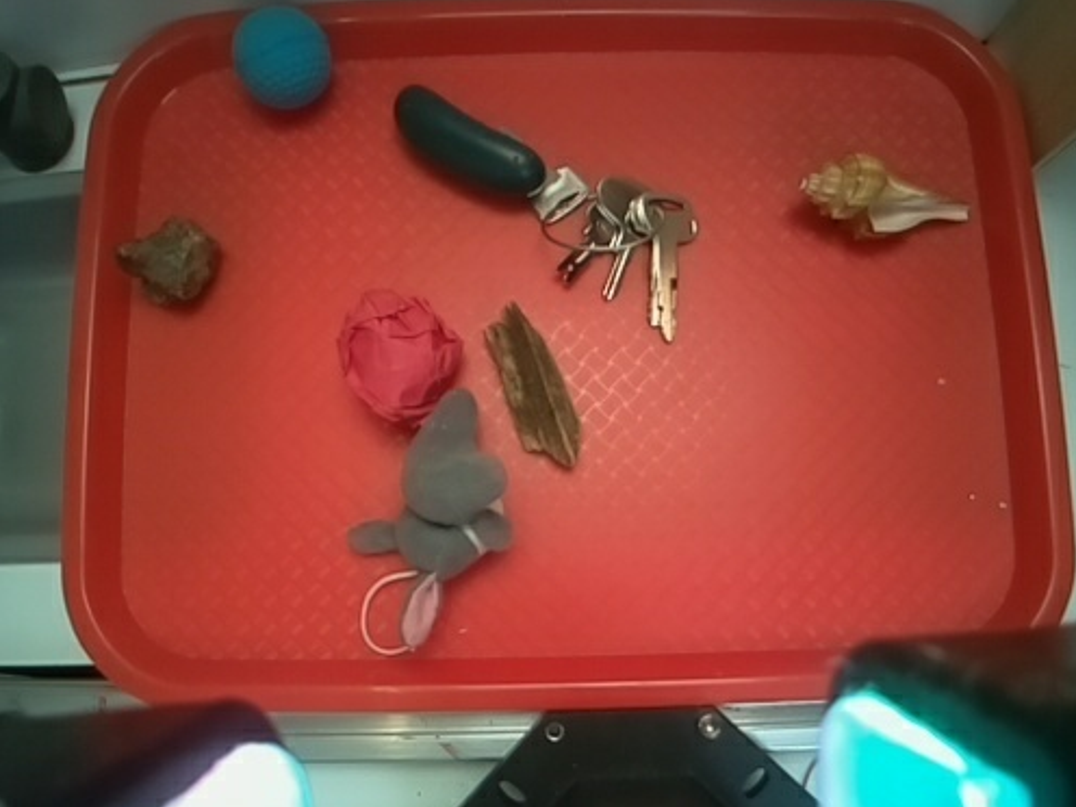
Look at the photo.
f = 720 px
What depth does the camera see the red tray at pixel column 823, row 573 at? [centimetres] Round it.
30cm
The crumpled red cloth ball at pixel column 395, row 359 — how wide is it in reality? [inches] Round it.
2in
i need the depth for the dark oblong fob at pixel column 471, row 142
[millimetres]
292mm
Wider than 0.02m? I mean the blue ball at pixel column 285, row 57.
yep
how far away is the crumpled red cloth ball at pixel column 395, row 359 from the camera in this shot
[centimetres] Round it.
28cm
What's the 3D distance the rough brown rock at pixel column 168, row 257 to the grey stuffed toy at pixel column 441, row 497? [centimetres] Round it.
16cm
